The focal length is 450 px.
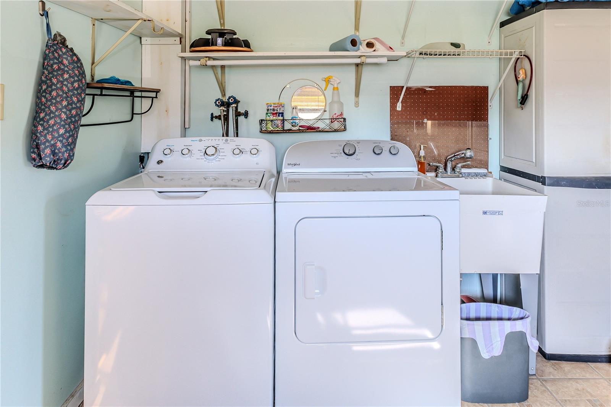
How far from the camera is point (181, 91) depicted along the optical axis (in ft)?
8.74

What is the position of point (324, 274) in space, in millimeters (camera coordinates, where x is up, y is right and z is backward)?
(-274, 72, -1739)

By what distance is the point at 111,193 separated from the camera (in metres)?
1.69

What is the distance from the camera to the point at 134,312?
1.71 meters

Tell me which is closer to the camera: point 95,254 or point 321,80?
point 95,254

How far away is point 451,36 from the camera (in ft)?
8.86

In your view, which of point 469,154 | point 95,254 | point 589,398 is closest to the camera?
point 95,254

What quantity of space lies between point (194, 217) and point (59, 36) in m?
0.89

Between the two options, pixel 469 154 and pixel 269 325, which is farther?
pixel 469 154

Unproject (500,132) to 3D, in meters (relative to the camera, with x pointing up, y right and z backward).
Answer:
(0.44, 1.20, -2.76)

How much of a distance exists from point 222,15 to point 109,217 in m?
1.52

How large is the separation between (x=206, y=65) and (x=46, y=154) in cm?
108

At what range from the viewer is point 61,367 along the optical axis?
189 centimetres

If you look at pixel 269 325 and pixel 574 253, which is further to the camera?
pixel 574 253

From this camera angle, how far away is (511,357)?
1999 millimetres

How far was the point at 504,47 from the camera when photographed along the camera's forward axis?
2.68 meters

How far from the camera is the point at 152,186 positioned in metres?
1.78

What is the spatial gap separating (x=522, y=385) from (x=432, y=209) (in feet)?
3.15

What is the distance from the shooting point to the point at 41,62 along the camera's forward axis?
5.59 feet

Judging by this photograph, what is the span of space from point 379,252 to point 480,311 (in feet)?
2.54

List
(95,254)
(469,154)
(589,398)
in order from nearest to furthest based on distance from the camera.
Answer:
(95,254)
(589,398)
(469,154)

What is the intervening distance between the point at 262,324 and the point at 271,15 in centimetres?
186

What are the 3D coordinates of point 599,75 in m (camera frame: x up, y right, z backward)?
(0.65, 1.48, -2.27)
